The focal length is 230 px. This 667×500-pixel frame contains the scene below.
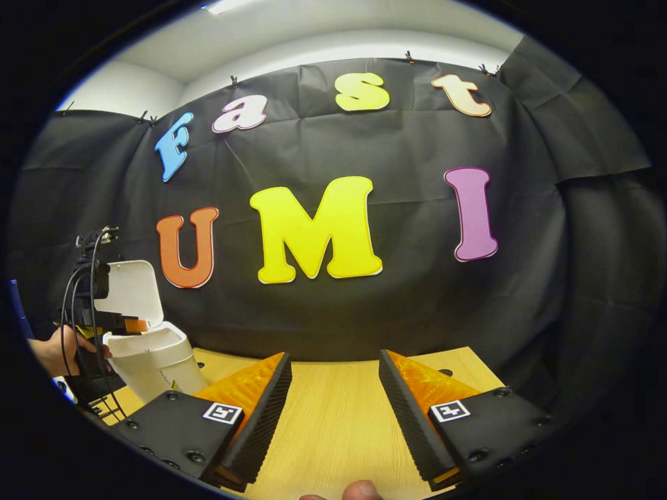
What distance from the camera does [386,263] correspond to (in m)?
0.60

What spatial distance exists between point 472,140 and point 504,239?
388 millimetres

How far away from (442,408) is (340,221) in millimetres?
576

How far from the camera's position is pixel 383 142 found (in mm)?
602

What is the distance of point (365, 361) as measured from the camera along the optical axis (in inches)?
26.33

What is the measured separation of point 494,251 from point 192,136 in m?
1.23

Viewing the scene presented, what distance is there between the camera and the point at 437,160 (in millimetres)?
579

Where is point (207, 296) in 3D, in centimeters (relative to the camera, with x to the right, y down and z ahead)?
(-44.2, 18.0, 67.8)

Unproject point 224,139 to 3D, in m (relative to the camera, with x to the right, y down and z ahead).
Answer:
(-0.410, -0.470, 0.669)

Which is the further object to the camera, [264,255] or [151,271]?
[264,255]

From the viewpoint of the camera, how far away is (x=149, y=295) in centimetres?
42.6

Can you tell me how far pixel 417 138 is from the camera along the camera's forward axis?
0.59m

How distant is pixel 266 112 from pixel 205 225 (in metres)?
0.52

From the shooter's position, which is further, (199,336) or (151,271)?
(199,336)

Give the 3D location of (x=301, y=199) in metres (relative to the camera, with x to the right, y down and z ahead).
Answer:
(-0.092, -0.167, 0.632)

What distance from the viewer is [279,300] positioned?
648mm

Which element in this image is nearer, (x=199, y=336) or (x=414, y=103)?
(x=414, y=103)

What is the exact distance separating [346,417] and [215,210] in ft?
2.61

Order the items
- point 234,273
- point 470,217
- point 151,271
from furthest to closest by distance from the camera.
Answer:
point 234,273, point 470,217, point 151,271

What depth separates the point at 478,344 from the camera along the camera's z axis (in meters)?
0.61

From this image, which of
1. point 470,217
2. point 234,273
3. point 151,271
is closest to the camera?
point 151,271

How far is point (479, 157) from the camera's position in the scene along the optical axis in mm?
558

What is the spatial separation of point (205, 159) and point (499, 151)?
3.488 feet
